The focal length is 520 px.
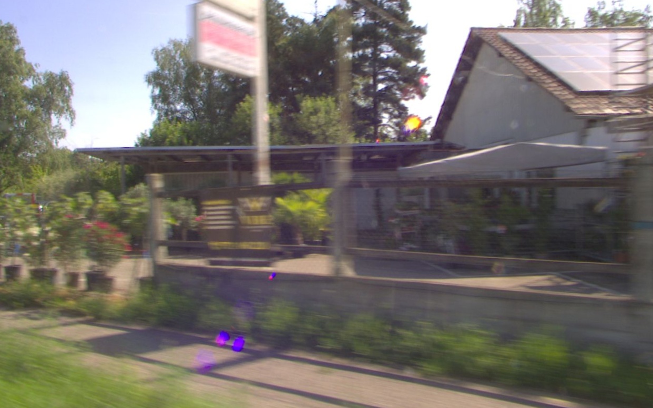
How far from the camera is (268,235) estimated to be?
654 centimetres

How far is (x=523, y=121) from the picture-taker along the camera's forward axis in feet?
60.8

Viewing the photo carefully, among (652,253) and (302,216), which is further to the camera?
(302,216)

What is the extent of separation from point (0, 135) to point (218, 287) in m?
45.1

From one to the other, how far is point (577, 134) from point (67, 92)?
49.6m

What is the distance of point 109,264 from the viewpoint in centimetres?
871

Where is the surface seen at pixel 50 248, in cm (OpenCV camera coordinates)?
(-550, 86, 1023)

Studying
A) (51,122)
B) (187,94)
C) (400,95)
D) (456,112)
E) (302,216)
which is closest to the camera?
(302,216)

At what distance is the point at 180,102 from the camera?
46.1m

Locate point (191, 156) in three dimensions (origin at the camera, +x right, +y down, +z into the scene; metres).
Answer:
(-5.42, -1.81, 20.58)

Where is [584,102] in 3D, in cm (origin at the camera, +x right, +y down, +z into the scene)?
(722, -273, 1450)

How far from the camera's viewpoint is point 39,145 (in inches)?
1963

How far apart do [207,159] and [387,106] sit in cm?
2323

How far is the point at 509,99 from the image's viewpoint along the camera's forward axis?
19.7 m

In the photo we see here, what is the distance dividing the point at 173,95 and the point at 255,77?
153 feet

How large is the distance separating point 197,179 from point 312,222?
8.75 m

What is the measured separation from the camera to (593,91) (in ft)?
49.1

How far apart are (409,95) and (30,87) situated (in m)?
40.1

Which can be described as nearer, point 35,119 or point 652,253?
point 652,253

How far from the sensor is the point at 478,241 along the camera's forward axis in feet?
37.8

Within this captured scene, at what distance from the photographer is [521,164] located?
1210 cm

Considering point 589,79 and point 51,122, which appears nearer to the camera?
point 589,79

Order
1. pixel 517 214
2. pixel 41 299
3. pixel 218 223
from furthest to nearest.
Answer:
pixel 517 214 > pixel 41 299 > pixel 218 223
